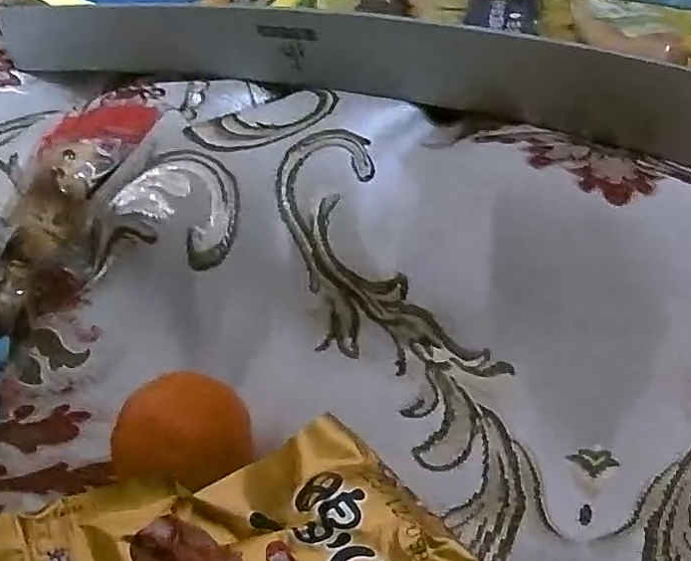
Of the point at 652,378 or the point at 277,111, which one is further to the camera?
the point at 277,111

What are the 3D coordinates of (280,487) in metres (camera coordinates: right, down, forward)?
(-0.014, 0.046, 0.159)

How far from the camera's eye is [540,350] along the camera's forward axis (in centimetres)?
20.2

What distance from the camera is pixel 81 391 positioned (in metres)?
0.21

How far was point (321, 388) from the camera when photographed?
0.21m

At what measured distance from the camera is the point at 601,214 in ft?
0.67

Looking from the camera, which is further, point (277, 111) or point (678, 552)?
point (277, 111)

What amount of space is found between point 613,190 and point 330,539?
131 mm

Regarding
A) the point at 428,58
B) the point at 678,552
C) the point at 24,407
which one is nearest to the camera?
the point at 678,552

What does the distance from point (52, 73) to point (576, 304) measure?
285 millimetres

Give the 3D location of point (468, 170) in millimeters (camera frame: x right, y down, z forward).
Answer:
(39, -35, 231)

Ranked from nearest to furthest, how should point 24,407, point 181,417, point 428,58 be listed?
point 181,417 < point 24,407 < point 428,58

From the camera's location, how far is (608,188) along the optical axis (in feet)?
0.69

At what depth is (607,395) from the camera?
0.19 metres

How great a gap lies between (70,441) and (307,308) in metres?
0.08

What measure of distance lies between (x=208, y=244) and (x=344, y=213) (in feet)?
0.14

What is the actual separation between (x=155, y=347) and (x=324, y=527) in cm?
9.9

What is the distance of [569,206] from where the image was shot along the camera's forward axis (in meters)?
0.21

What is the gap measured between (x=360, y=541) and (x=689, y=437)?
9.4cm

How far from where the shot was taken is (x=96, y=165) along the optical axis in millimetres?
257

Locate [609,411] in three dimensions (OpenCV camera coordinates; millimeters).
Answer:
(71, 32, 187)

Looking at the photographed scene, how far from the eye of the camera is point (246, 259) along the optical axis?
0.22 m
